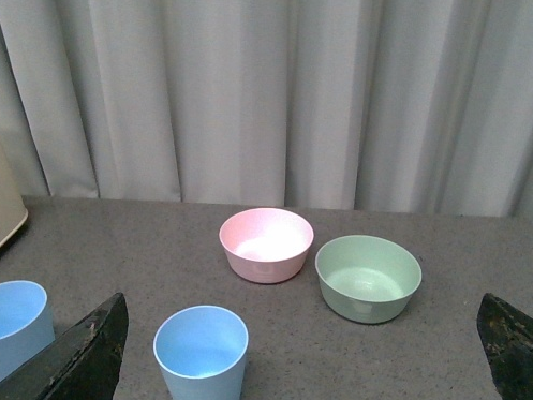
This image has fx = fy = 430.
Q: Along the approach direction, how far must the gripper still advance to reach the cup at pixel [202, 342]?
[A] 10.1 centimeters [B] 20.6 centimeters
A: [B]
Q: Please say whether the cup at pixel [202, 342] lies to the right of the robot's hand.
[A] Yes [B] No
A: [B]
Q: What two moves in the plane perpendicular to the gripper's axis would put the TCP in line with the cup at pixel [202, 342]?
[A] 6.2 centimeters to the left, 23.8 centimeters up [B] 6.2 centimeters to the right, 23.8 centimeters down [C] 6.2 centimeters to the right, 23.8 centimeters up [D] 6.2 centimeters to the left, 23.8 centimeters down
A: [D]
